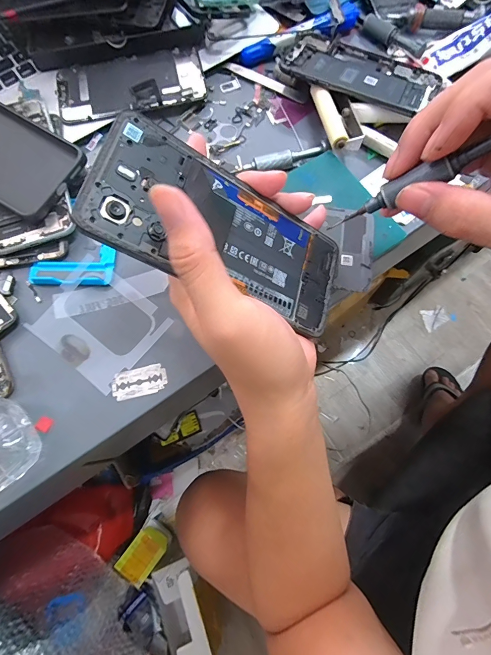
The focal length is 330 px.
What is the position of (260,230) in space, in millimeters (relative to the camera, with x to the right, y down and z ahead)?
(10, -61, 212)

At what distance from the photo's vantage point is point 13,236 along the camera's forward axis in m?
0.284

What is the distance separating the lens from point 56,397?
0.847ft

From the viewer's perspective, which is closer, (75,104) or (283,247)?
(283,247)

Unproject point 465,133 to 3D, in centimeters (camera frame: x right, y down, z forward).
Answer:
(10.1, -8.9, 15.4)

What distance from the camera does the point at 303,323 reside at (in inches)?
8.69

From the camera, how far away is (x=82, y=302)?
27.9 centimetres

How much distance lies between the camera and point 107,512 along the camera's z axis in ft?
2.578

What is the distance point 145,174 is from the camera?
7.00 inches

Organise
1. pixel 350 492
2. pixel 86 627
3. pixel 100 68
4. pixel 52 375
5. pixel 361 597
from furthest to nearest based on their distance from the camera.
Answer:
1. pixel 350 492
2. pixel 86 627
3. pixel 100 68
4. pixel 361 597
5. pixel 52 375

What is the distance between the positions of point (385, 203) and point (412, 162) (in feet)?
0.076

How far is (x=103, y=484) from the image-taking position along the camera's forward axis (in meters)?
0.809

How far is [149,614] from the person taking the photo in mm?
787

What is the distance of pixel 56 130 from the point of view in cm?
31.5

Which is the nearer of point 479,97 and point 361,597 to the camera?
point 479,97

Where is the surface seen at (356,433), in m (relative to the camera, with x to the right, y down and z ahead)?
(0.307, 0.294, 0.926)

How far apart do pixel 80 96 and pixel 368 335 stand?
899mm

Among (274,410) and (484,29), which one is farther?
(484,29)

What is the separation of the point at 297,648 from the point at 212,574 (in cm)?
13.5

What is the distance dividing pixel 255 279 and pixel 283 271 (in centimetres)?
2.3

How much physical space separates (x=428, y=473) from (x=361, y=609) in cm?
31.8

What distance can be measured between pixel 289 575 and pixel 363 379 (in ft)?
2.542

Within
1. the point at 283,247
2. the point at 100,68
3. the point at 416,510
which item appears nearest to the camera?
the point at 283,247
